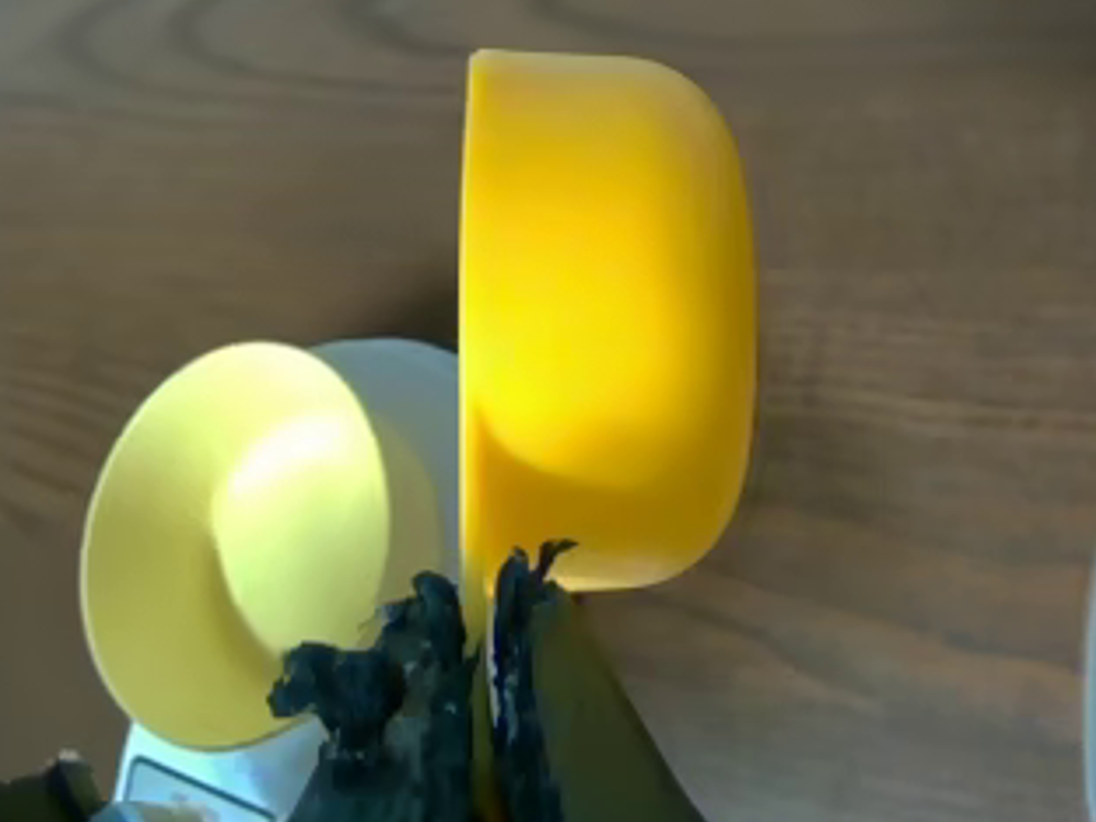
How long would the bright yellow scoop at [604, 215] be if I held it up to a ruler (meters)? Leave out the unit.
0.055

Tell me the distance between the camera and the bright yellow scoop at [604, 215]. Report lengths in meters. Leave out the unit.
0.110

